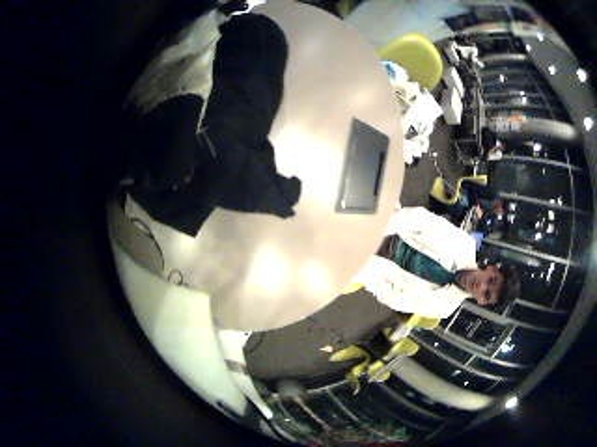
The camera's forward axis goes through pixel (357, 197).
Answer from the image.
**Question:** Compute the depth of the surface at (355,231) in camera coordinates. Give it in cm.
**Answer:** 36.8 cm.

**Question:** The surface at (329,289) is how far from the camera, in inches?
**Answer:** 13.4 in.

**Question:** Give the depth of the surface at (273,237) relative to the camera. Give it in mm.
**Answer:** 244 mm.

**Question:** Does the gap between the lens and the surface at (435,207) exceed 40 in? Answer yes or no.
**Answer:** Yes.

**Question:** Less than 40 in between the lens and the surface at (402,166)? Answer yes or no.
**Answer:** Yes.

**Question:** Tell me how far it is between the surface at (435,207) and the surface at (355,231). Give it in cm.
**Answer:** 223.3 cm.

